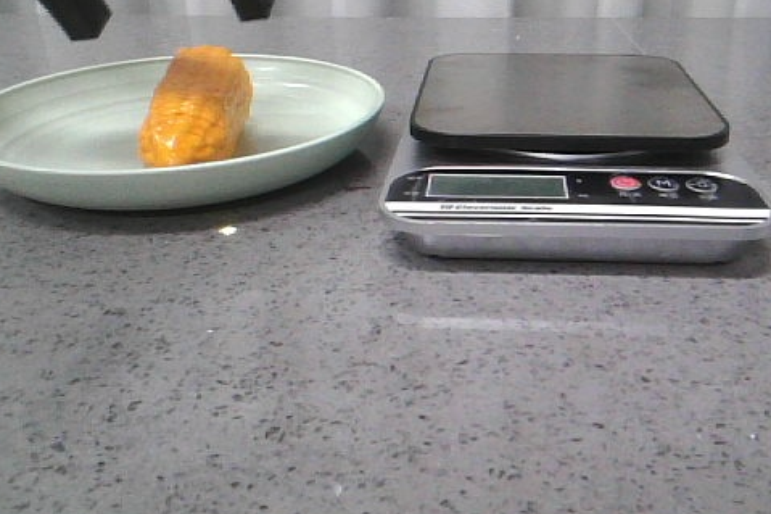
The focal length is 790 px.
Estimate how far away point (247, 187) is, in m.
0.322
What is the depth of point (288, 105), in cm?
46.7
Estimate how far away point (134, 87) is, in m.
0.466
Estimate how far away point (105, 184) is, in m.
0.303
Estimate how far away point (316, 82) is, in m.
0.465
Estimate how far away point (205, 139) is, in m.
0.326
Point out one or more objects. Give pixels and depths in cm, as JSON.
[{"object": "silver black kitchen scale", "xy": [546, 149], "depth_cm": 32.3}]
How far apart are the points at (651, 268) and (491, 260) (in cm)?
5.8
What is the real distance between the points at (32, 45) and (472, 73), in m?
0.491
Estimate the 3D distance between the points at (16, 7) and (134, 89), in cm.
50.3
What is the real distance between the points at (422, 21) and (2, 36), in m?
0.437
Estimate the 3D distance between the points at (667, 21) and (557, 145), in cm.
55.3
